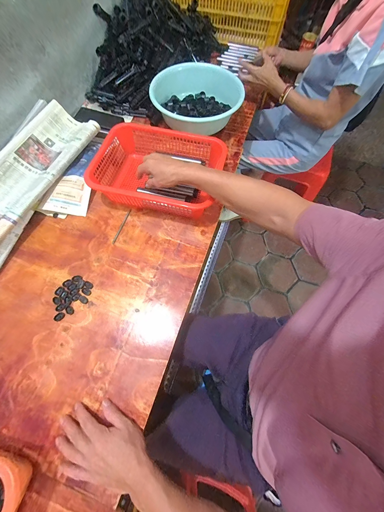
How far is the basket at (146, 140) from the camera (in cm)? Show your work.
Edges: (83, 175), (213, 199)
Physical size ≈ 37.3 cm
Size in the image = √((213 - 83)² + (199 - 175)²) = 132 px
Focal length ≈ 200 px
Depth = focal length · physical size / size in the image = 200 · 37.3 / 132 = 56.5 cm
